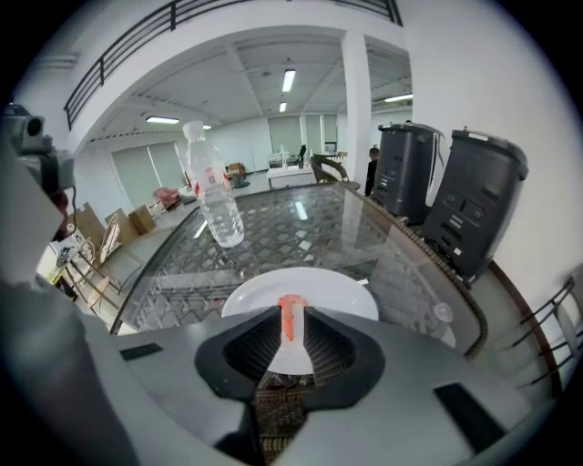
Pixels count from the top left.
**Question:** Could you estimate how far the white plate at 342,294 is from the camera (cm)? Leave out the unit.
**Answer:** 15.8

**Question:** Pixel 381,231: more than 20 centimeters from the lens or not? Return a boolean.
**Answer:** True

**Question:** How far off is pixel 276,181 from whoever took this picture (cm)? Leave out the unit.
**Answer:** 185.3

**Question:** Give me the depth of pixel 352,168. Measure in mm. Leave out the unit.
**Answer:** 1615

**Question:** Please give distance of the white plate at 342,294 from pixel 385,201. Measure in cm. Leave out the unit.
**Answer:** 160.4

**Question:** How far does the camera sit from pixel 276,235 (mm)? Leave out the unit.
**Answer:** 294

